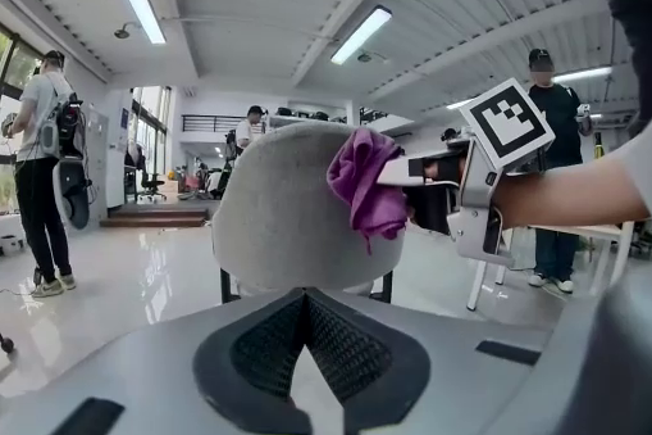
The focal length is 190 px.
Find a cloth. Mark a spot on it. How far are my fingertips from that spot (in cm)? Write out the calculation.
Where the fingertips would meet: pixel (316, 279), depth ≈ 11.0 cm
Cloth: pixel (366, 184), depth ≈ 22.5 cm
Forward = object depth - fingertip depth = 22.5 - 11.0 = 11.5 cm
Right of the fingertips ≈ 6.8 cm
Down from the fingertips ≈ -6.1 cm
Straight-line distance = √(forward² + right² + down²) = √(11.5² + 6.8² + (-6.1)²) = 14.7 cm
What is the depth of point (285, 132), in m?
0.255
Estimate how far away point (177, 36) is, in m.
2.065
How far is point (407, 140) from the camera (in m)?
6.038
